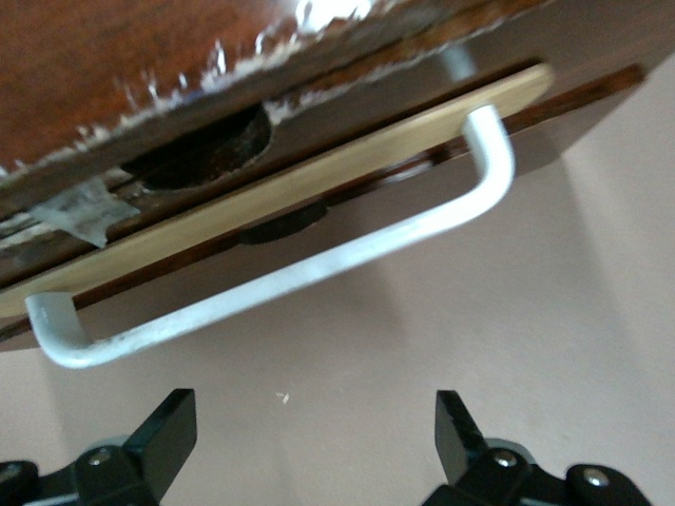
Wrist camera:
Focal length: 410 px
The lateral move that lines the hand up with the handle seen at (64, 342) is 82 millimeters left.
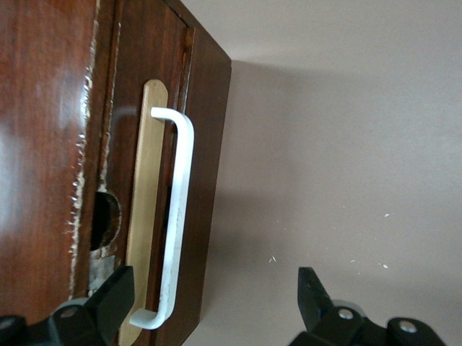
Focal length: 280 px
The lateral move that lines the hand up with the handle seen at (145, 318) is 56 millimeters left.
